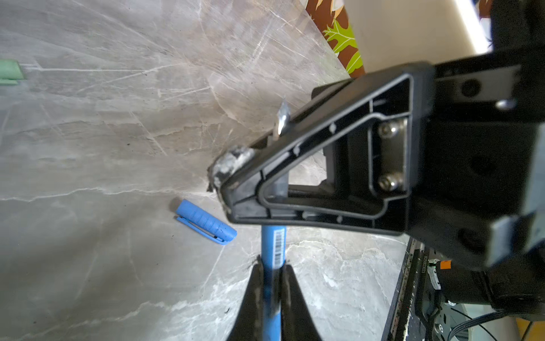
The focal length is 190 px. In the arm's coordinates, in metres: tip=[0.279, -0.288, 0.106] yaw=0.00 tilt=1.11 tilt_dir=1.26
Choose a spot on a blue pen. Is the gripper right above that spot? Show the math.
Blue pen: at (272, 245)
Spot straight below the gripper: (269, 279)
Offset right in the picture ~ -0.006 m
Offset up in the picture ~ 0.013 m
Picture right, in the arm's axes = (cos(yaw), sin(yaw)) = (cos(0.00), sin(0.00)) = (1.000, 0.000)
Picture up, in the arm's axes = (-sin(yaw), cos(yaw)) = (0.000, 1.000)
Move = offset right * picture right + offset up * picture up = -0.006 * (1.000, 0.000) + 0.013 * (0.000, 1.000) = (-0.006, 0.013) m
New position = tip + move = (0.279, -0.288) + (-0.006, 0.013) = (0.273, -0.275) m
Distance to move = sqrt((-0.006)**2 + 0.013**2) = 0.014 m
Lined up (within 0.02 m)? 0.014 < 0.02, so yes
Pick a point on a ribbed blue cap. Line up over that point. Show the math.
Ribbed blue cap: at (206, 220)
Spot straight below the gripper: (269, 279)
Offset right in the picture ~ -0.016 m
Offset up in the picture ~ 0.048 m
Picture right, in the arm's axes = (cos(yaw), sin(yaw)) = (cos(0.00), sin(0.00)) = (1.000, 0.000)
Picture up, in the arm's axes = (-sin(yaw), cos(yaw)) = (0.000, 1.000)
Move = offset right * picture right + offset up * picture up = -0.016 * (1.000, 0.000) + 0.048 * (0.000, 1.000) = (-0.016, 0.048) m
New position = tip + move = (0.279, -0.288) + (-0.016, 0.048) = (0.263, -0.240) m
Distance to move = sqrt((-0.016)**2 + 0.048**2) = 0.051 m
Lined up before moving (within 0.02 m)? 0.051 >= 0.02, so no
